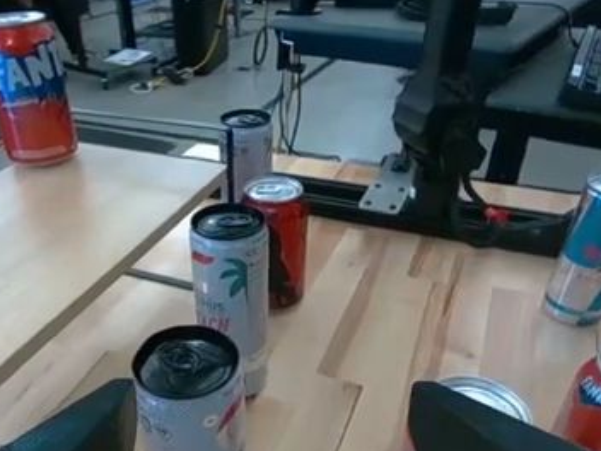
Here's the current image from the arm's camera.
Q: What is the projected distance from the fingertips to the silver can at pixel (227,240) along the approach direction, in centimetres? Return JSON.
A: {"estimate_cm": 27.4}
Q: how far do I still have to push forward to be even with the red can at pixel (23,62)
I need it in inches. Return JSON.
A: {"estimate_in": 15.7}
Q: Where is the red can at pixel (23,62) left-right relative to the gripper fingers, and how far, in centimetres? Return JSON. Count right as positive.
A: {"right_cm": -17.7}
